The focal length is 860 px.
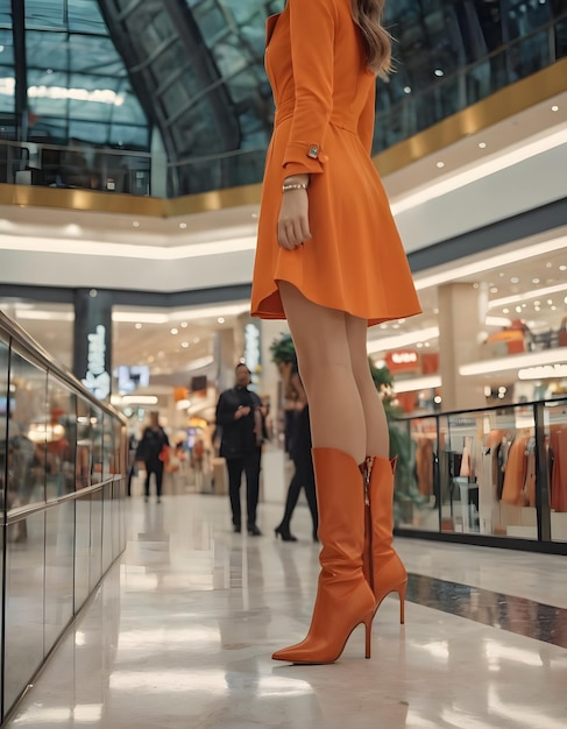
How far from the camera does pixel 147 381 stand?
21.7m

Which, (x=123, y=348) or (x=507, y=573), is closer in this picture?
(x=507, y=573)

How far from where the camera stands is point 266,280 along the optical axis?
2.00 m

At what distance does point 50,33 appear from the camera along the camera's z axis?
13953mm

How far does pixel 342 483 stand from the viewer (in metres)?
1.91

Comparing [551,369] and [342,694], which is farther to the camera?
[551,369]

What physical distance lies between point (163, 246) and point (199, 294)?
0.99 metres

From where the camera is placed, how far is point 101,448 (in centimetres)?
350

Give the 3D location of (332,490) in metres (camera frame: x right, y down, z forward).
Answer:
(0.11, 0.28, 1.90)

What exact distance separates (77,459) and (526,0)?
27.8 feet

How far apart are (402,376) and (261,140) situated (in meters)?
4.39

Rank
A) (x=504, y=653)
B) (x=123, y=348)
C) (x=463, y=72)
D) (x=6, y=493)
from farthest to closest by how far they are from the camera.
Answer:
(x=123, y=348) → (x=463, y=72) → (x=504, y=653) → (x=6, y=493)

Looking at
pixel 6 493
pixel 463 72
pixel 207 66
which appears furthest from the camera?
pixel 207 66

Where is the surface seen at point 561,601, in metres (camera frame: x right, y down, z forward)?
(0.91, 0.77, 2.81)

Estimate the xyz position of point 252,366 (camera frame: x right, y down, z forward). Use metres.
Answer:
(-0.55, 0.03, 15.14)

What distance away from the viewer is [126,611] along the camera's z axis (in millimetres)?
2590

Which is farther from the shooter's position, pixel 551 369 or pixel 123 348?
pixel 123 348

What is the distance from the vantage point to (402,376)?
14.1 m

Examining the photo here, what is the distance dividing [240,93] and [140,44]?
1.90 m

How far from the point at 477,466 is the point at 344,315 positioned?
12.6ft

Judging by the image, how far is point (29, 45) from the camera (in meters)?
13.9

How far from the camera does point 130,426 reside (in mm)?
22328

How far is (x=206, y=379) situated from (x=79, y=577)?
1846cm
